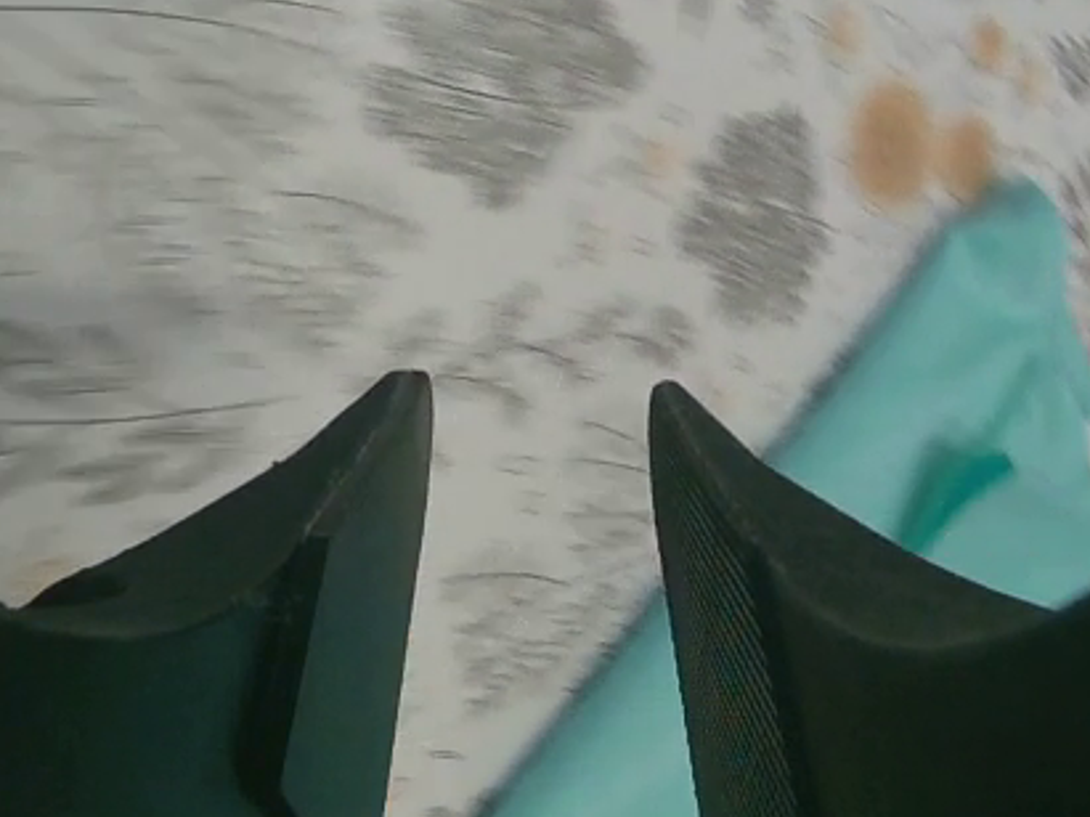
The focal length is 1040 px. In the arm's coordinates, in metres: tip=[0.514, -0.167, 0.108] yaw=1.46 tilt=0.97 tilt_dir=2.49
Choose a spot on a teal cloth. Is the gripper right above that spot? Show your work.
Teal cloth: pixel (961, 433)
Spot straight below the gripper: (295, 327)
Gap right in the image ~ 0.233 m
Gap up in the image ~ -0.056 m
Image right, in the arm's axes = (cos(yaw), sin(yaw)) = (cos(1.46), sin(1.46)) = (0.111, 0.994)
Image up, in the arm's axes = (-sin(yaw), cos(yaw)) = (-0.994, 0.111)
Move = gap right * image right + gap up * image up = 0.233 * (0.111, 0.994) + (-0.056) * (-0.994, 0.111) = (0.082, 0.225) m
Target = tip + move = (0.514, -0.167) + (0.082, 0.225) = (0.596, 0.058) m
Length of the move = sqrt(0.082**2 + 0.225**2) = 0.239 m
Lined up (within 0.02 m)? 0.239 >= 0.02, so no
